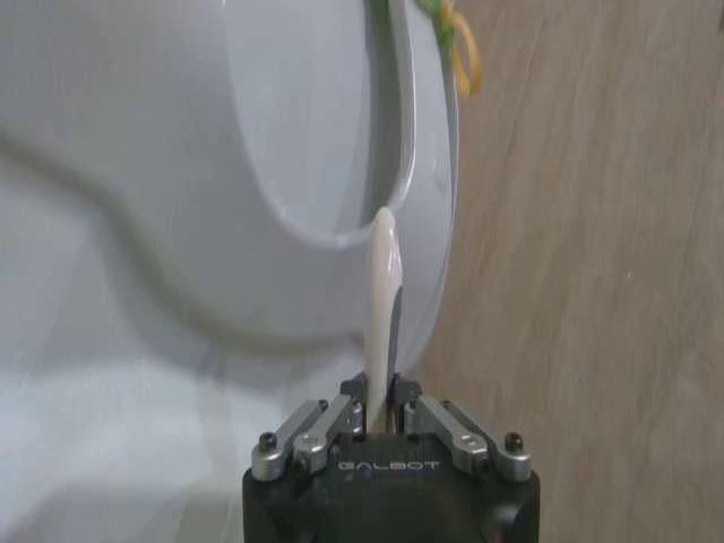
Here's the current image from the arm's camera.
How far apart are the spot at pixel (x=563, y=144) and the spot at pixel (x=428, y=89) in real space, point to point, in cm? Best guess: 42.2 centimetres.
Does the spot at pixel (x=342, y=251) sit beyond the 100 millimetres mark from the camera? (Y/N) Y.
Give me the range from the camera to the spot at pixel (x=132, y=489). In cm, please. About 21.7 centimetres from the camera.
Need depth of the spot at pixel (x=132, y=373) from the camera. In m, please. Roughly 0.248 metres from the viewpoint.
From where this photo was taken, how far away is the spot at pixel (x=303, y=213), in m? Maybe 0.371 metres.
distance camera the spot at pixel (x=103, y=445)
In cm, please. That's 21.1 centimetres.
